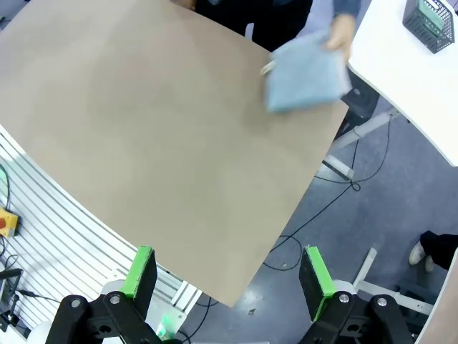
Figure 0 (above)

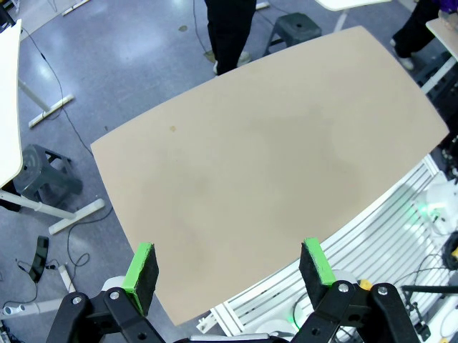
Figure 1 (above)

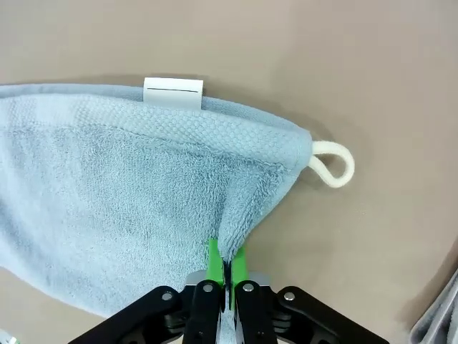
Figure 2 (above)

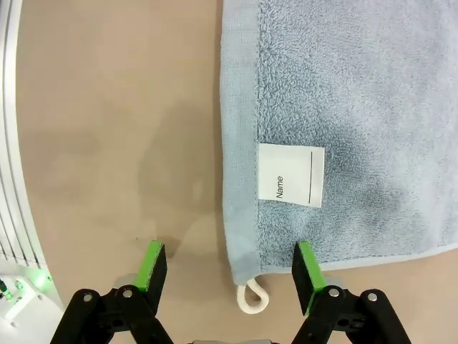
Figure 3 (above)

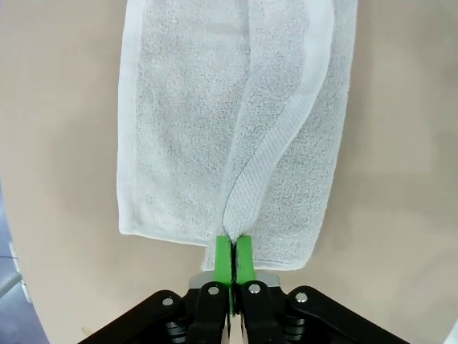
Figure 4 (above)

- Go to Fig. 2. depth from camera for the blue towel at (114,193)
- 13.7 cm
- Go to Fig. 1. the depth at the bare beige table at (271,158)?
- 72.7 cm
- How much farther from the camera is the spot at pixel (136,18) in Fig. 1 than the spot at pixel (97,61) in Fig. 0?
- 152.7 cm
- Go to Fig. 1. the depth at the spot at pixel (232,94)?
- 79.1 cm
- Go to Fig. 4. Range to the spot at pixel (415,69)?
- 19.7 cm
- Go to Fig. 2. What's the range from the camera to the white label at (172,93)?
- 12.2 cm
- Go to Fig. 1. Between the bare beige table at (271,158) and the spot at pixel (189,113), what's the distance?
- 28.4 cm
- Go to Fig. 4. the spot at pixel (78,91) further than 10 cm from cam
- Yep
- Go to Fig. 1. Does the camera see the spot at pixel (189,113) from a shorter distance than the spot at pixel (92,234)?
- Yep
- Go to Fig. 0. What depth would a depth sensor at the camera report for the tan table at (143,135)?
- 57.4 cm
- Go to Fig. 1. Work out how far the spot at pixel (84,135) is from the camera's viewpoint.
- 172.9 cm
